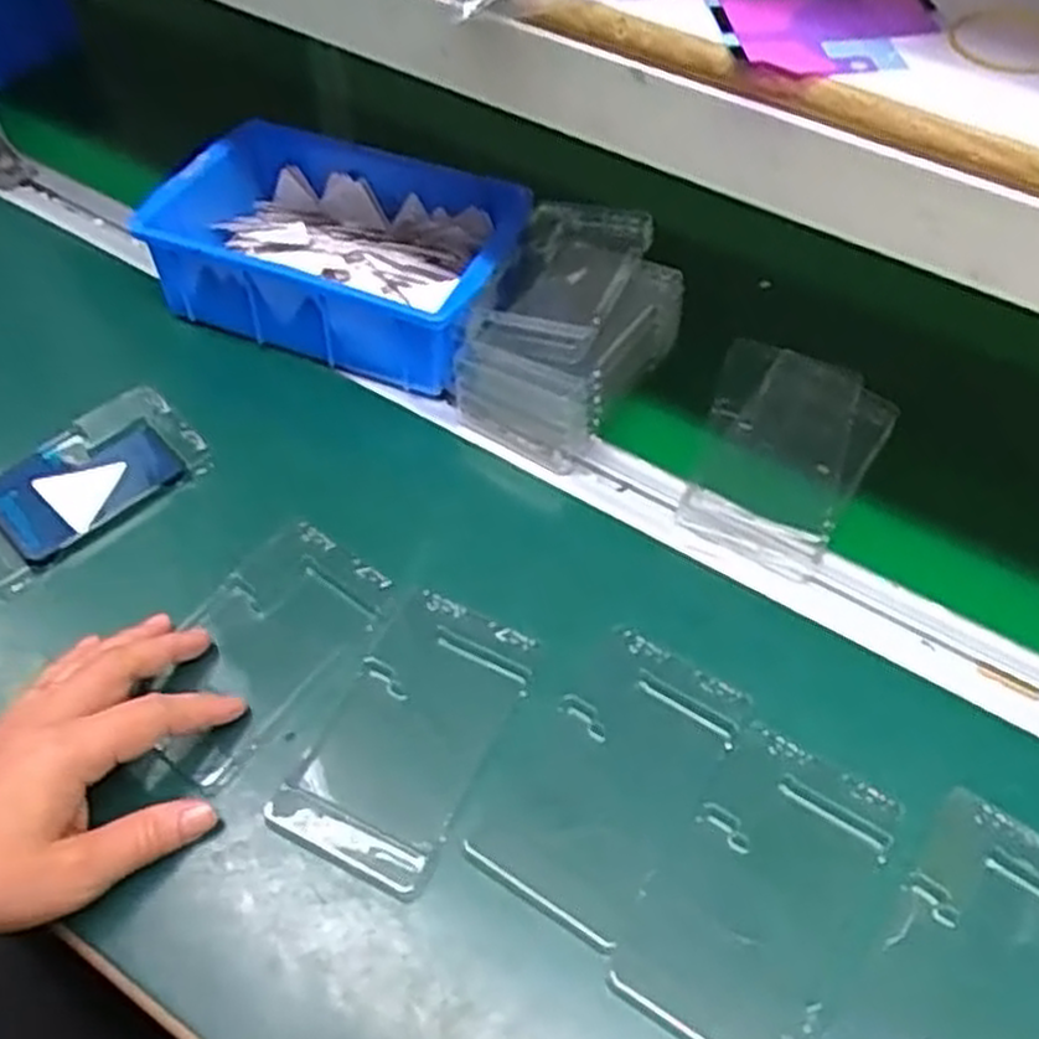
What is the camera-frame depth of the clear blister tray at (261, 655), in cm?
45.1
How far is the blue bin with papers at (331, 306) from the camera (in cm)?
59.0
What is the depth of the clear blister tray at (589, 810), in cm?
42.3
